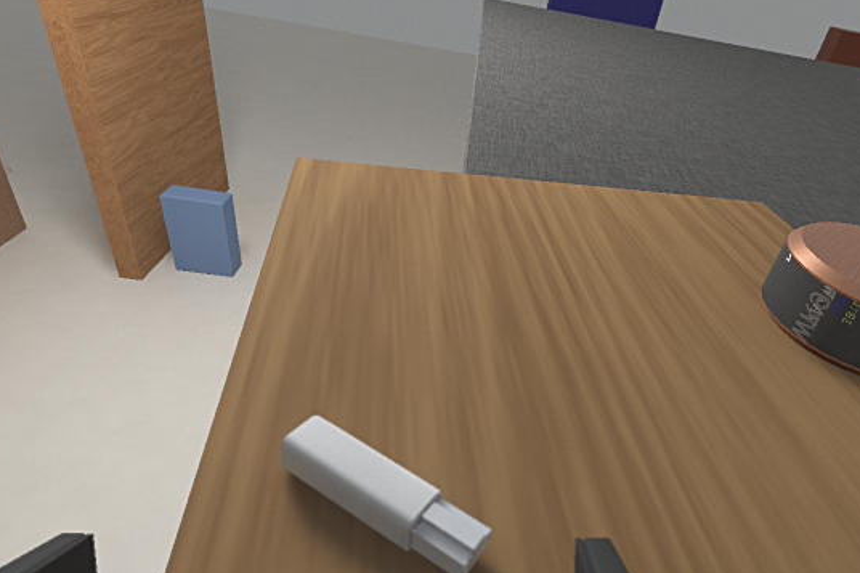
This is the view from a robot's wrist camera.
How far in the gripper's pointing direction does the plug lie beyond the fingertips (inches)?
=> 0.8 inches
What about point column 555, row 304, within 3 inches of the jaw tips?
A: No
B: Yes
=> A
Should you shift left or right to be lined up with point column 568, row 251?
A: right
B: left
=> A
